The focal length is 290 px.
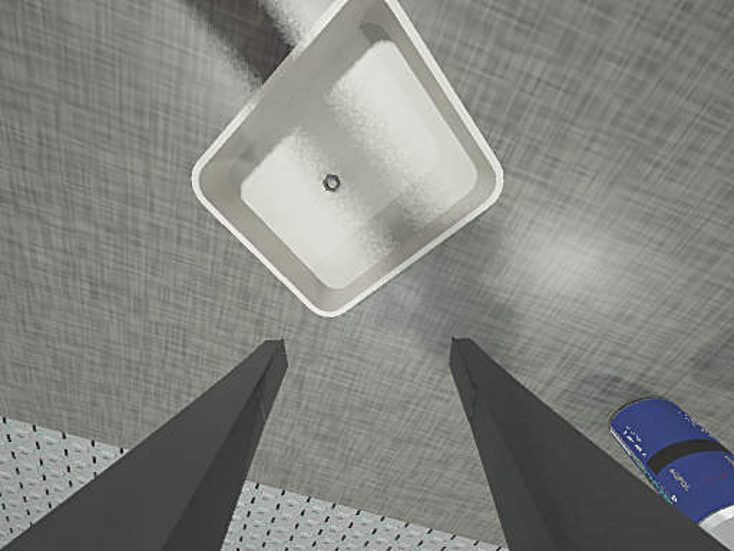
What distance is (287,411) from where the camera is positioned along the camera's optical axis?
1.188 feet

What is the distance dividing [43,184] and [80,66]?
0.373ft

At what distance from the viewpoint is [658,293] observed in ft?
0.899

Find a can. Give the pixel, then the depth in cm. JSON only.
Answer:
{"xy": [680, 462], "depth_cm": 26.7}

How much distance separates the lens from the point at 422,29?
8.02 inches

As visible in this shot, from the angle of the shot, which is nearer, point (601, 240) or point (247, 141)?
point (247, 141)

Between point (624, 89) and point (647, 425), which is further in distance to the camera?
point (647, 425)

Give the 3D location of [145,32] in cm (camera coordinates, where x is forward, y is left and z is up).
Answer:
(21.3, 16.3, 17.9)

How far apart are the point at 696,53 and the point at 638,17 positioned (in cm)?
5.0

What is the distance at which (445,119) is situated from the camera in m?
0.221

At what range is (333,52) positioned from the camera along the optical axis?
0.208 m

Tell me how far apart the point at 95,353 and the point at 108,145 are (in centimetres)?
24.5

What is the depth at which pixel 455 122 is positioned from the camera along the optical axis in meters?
0.202

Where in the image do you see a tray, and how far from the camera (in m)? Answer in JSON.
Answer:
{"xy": [360, 138], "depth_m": 0.231}

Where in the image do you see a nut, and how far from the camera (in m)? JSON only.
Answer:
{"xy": [334, 178], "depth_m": 0.238}

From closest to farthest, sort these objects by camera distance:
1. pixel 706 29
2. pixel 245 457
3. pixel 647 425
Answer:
pixel 245 457 < pixel 706 29 < pixel 647 425

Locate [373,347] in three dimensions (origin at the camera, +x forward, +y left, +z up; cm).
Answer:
(31.6, -0.7, -7.9)

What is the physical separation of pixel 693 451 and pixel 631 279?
0.169 m

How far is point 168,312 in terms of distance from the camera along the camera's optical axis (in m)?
0.311

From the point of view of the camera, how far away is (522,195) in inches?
9.65
